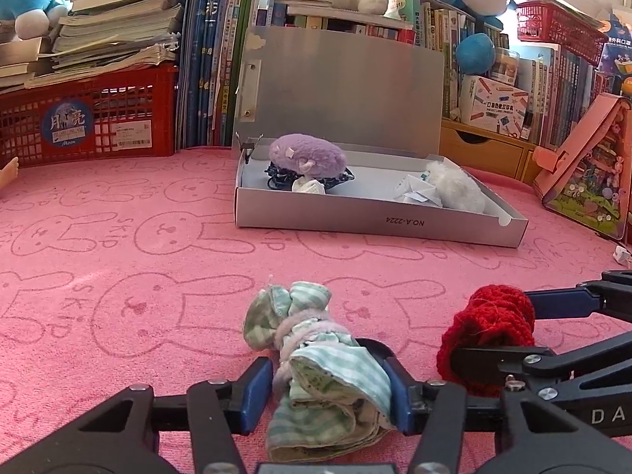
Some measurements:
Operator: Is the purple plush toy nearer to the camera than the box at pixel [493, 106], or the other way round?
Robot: The purple plush toy
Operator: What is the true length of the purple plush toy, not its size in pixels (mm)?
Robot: ~76 millimetres
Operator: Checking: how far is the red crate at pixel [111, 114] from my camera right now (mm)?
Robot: ~424 millimetres
